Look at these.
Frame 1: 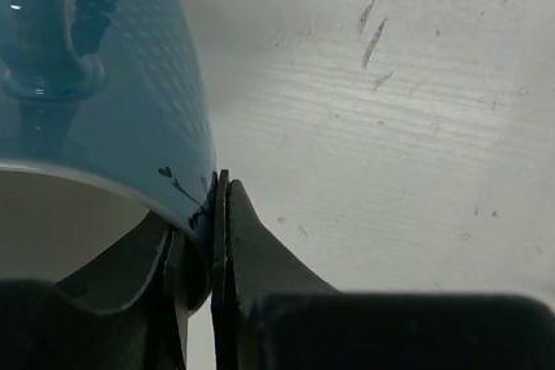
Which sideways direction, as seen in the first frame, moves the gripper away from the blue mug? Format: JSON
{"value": "right"}
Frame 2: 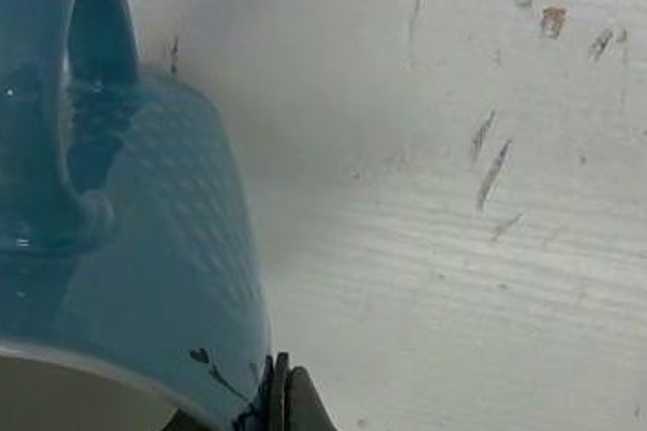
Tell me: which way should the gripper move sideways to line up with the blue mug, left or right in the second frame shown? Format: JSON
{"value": "left"}
